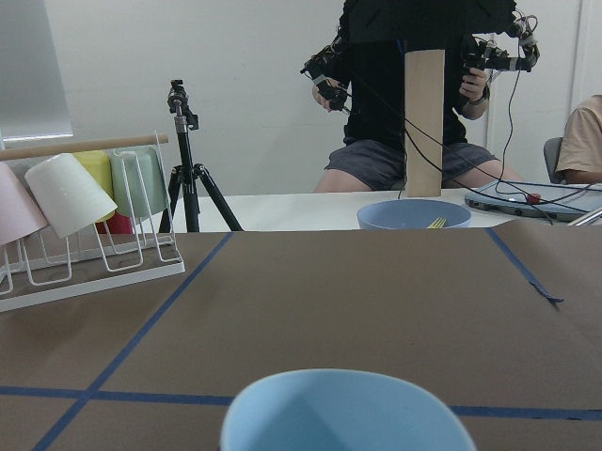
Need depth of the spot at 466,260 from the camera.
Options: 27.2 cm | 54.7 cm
54.7 cm
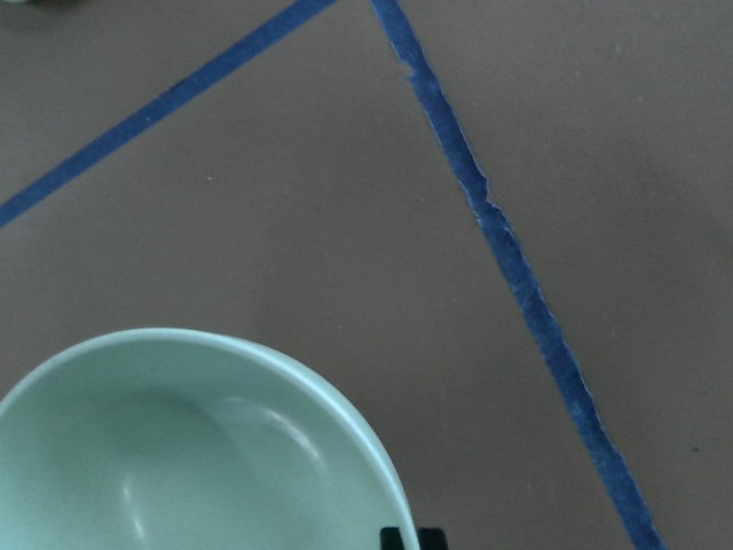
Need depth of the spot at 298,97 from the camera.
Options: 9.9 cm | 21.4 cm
21.4 cm
